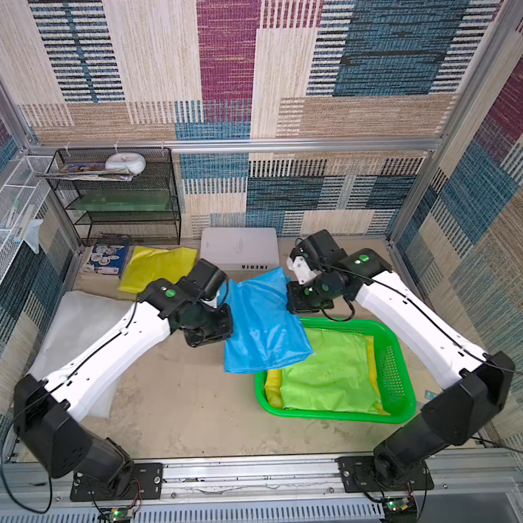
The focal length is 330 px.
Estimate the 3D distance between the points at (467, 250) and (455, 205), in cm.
13.6
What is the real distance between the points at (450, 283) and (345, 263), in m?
0.631
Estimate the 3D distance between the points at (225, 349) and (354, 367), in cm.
35.9
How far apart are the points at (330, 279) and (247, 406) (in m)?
0.446
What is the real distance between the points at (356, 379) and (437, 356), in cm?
43.6
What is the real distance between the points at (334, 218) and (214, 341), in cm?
74.8
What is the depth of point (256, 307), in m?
0.813
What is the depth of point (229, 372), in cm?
71.6
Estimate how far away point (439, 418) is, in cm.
46.7
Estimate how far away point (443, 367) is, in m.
0.446
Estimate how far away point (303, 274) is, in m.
0.723
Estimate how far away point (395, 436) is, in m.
0.618
